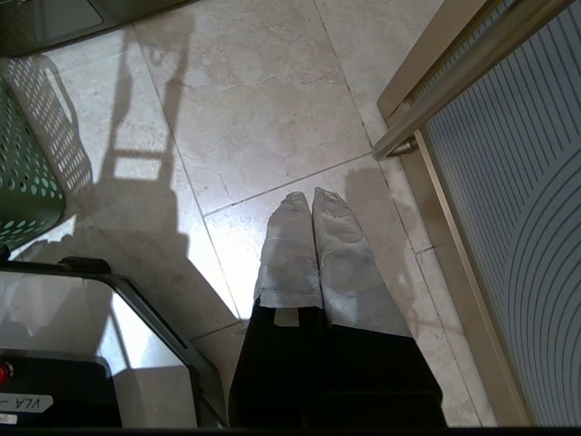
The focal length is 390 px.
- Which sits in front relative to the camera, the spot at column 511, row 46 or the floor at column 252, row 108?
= spot at column 511, row 46
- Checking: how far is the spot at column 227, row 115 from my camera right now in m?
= 0.699
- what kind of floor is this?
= Beige stone-look tiles
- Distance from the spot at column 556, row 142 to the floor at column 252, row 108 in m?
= 0.474
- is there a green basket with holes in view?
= Yes, there's a green perforated basket at the left edge.
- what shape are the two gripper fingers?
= They're long and taper toward narrow tips.
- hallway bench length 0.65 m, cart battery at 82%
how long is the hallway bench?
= 0.65 m
